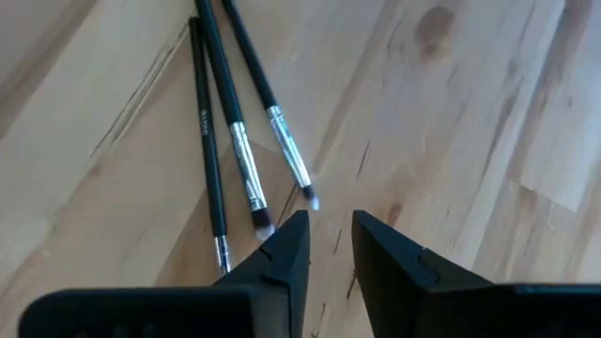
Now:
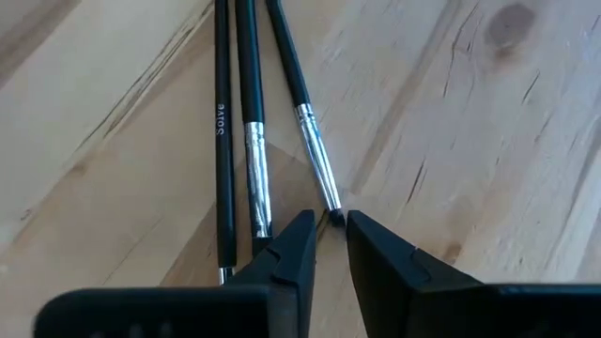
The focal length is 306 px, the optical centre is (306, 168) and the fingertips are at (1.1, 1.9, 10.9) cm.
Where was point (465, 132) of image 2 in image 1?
[400, 116]
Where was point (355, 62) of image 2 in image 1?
[309, 67]
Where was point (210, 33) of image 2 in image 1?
[188, 51]
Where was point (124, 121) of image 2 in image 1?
[127, 128]
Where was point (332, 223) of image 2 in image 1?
[303, 195]
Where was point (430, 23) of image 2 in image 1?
[369, 30]
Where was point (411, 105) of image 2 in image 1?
[357, 98]
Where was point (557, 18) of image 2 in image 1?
[471, 16]
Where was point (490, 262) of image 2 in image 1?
[424, 215]
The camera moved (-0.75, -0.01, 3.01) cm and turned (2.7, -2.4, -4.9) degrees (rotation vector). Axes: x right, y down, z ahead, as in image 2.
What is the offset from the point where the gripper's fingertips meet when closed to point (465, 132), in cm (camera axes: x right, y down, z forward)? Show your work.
Match in image 1: (400, 116)
Lens distortion: small
Without the rotation = (400, 116) rotated by (-2.7, 2.4, 4.9) degrees = (417, 139)
Parallax in x = 417 - 465 = -48 px
Pixels from centre = 417 - 306 = 111 px
Depth = (focal length * move right - pixels from centre * move ahead) / parallax = (306 * (-0.75) - 111 * 3.01) / (-48) = (-229.5 - 334.11) / (-48) = -563.61 / (-48) = 11.7 cm
Right of the camera = (x - centre x) * depth / focal length = (465 - 306) * 11.7 / 306 = 6.1 cm
Down from the camera = (y - centre y) * depth / focal length = (132 - 168) * 11.7 / 306 = -1.4 cm
From the fingertips = (right, down, depth) - fingertips = (6.1, -1.4, 11.7) - (1.1, 1.9, 10.9) = (5.0, -3.3, 0.8) cm
Between the fingers? no
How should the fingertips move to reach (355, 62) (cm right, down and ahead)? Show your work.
Match in image 1: (309, 67)
Lens distortion: small
Without the rotation = (309, 67) rotated by (-2.7, 2.4, 4.9) degrees = (330, 84)
Parallax in x = 330 - 355 = -25 px
Pixels from centre = 330 - 306 = 24 px
Depth = (focal length * move right - pixels from centre * move ahead) / parallax = (306 * (-0.75) - 24 * 3.01) / (-25) = (-229.5 - 72.24) / (-25) = -301.74 / (-25) = 12.1 cm
Right of the camera = (x - centre x) * depth / focal length = (355 - 306) * 12.1 / 306 = 1.9 cm
Down from the camera = (y - centre y) * depth / focal length = (62 - 168) * 12.1 / 306 = -4.2 cm
From the fingertips = (right, down, depth) - fingertips = (1.9, -4.2, 12.1) - (1.1, 1.9, 10.9) = (0.8, -6.1, 1.2) cm
Between the fingers? no
